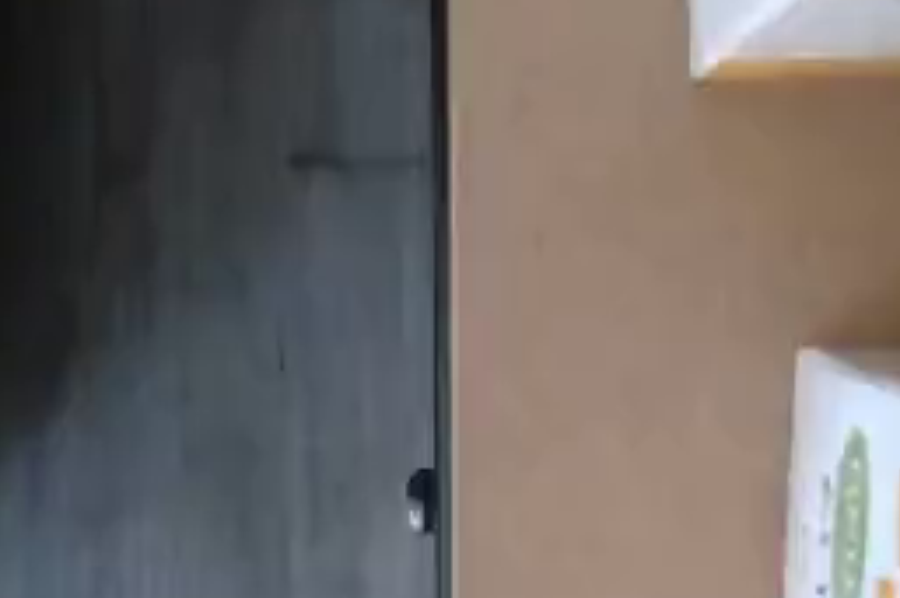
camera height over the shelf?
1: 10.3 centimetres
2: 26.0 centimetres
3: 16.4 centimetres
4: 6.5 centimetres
2: 26.0 centimetres
